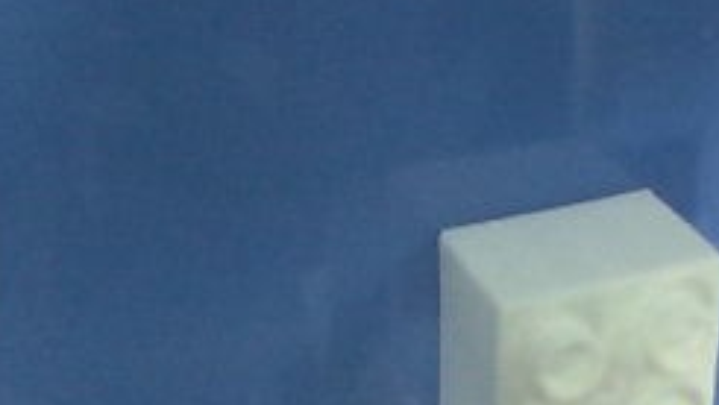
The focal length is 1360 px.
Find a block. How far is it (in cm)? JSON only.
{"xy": [582, 312], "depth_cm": 16.6}
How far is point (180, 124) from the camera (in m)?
0.16
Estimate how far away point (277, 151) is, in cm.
16.8
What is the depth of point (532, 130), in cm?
18.0
